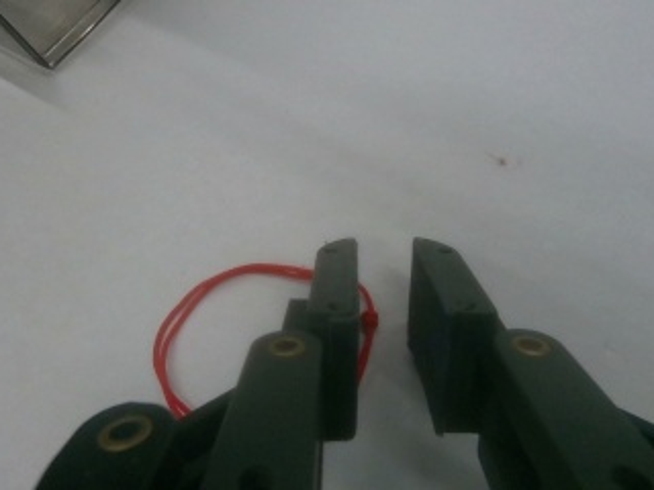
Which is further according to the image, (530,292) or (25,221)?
(25,221)

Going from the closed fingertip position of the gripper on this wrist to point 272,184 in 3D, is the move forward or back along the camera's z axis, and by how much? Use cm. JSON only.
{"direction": "forward", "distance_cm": 2.0}

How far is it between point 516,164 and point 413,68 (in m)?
0.05

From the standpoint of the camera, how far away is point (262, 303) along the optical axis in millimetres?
118

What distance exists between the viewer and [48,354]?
0.392ft

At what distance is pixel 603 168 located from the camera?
12.2 cm

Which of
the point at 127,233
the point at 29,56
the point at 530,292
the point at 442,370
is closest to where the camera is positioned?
the point at 442,370

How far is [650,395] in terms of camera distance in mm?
98

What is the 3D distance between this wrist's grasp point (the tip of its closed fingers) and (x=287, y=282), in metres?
0.03

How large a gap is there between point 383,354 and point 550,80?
0.10m

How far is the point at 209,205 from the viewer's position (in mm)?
132

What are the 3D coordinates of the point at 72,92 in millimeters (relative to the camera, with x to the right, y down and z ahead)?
(-88, -53, 157)

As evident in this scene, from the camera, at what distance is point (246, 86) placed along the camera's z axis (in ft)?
0.49

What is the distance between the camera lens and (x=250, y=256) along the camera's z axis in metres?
0.12

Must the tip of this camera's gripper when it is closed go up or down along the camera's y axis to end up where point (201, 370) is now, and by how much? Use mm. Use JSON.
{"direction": "down", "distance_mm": 25}

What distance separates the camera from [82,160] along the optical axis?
0.473 feet

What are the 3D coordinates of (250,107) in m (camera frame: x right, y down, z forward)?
(-0.025, -0.045, 0.145)

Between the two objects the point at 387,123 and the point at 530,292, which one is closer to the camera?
the point at 530,292

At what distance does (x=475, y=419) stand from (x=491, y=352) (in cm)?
1.5

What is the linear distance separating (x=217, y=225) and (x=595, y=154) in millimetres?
111

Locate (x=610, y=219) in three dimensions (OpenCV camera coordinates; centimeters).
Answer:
(7.6, -0.7, 11.6)

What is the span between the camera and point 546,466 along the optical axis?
0.163 feet

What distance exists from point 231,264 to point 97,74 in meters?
0.09

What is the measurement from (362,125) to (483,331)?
3.37 inches

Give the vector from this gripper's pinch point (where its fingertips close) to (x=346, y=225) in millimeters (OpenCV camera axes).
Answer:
(-8, -12, 12)

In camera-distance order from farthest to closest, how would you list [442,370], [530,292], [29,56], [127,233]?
[29,56], [127,233], [530,292], [442,370]
